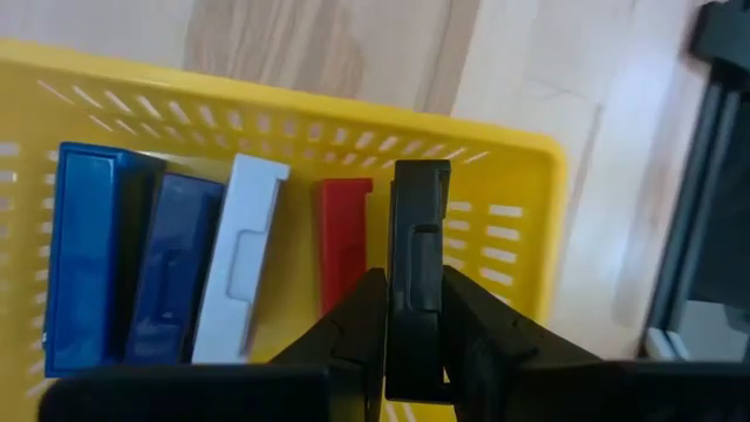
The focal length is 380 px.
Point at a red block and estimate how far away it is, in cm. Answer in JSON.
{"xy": [342, 235], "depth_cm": 12.3}
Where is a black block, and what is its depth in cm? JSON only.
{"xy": [416, 235], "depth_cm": 8.8}
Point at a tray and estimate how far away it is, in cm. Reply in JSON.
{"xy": [516, 176], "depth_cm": 11.5}
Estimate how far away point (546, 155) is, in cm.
10.3
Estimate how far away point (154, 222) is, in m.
0.103
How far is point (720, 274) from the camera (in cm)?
19.7
